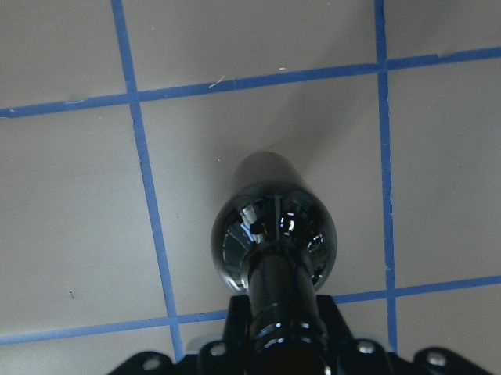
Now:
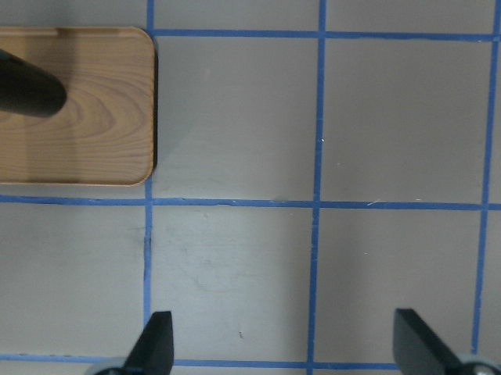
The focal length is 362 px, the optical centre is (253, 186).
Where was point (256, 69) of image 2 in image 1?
out of view
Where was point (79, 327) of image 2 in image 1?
out of view
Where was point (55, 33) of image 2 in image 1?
out of view
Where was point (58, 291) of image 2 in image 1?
out of view
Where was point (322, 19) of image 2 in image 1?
out of view
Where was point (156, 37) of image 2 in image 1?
out of view
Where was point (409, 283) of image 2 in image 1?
hidden
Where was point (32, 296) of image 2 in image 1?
out of view
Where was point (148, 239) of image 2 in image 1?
out of view
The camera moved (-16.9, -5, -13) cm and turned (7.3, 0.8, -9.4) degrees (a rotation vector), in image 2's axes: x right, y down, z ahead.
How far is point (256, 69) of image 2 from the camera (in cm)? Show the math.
Match in image 1: out of view, so can't triangulate
Depth by eye ~ 51.4 cm
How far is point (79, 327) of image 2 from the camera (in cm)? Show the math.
Match in image 1: out of view, so can't triangulate
Depth by eye ~ 53.2 cm
